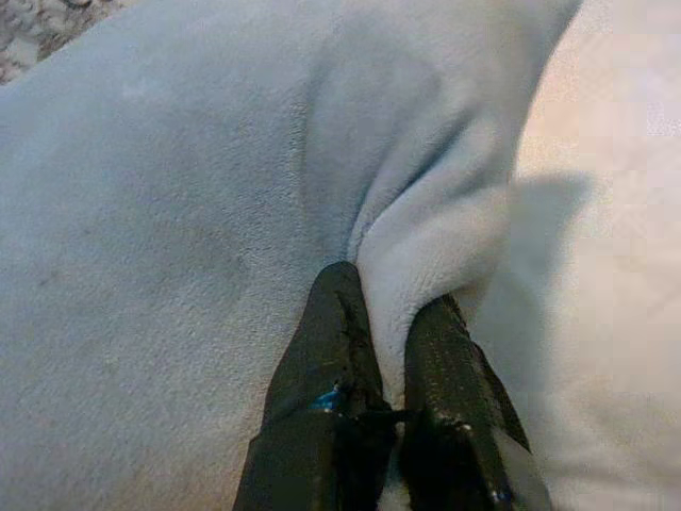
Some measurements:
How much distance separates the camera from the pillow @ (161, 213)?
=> 9.8 centimeters
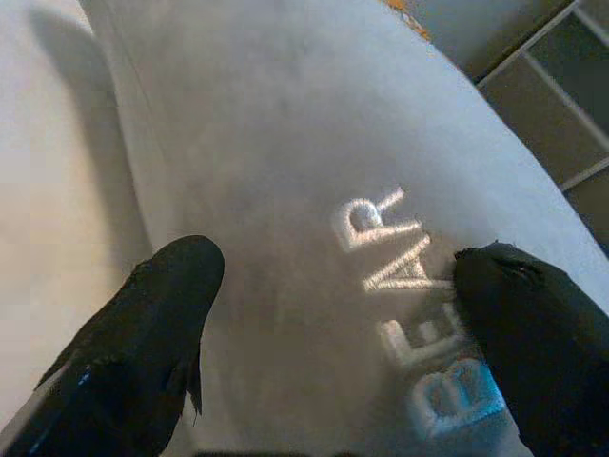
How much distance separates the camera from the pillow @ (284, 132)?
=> 13.6 centimeters
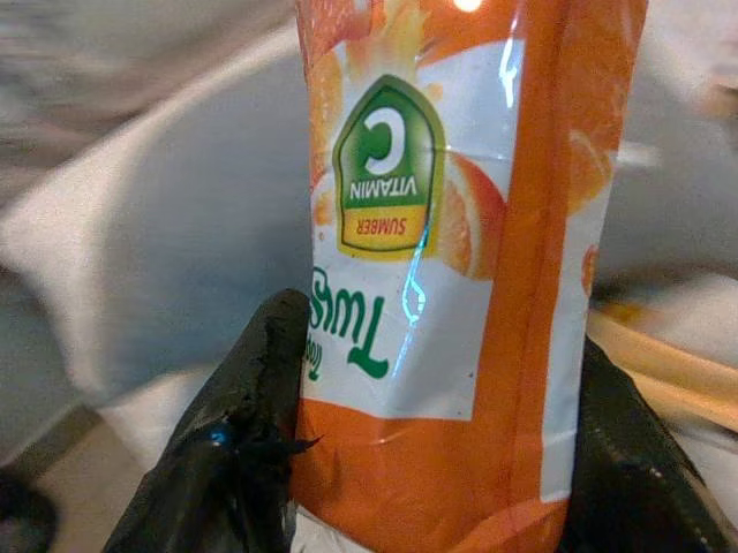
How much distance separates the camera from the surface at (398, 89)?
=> 6.1 centimeters
